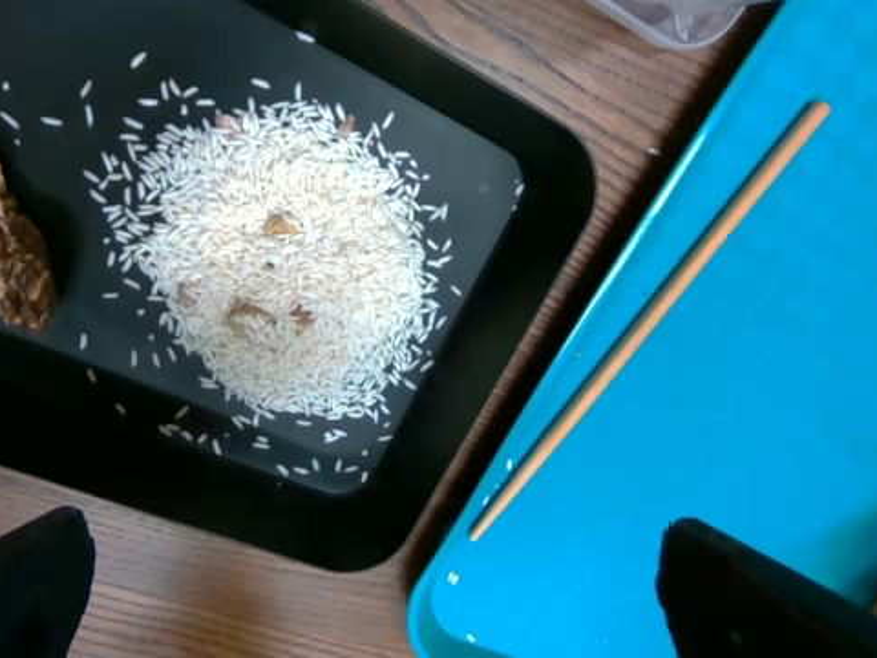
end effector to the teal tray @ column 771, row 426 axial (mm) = 172
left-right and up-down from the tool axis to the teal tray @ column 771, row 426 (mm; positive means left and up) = [-196, -100]
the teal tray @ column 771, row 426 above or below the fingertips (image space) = above
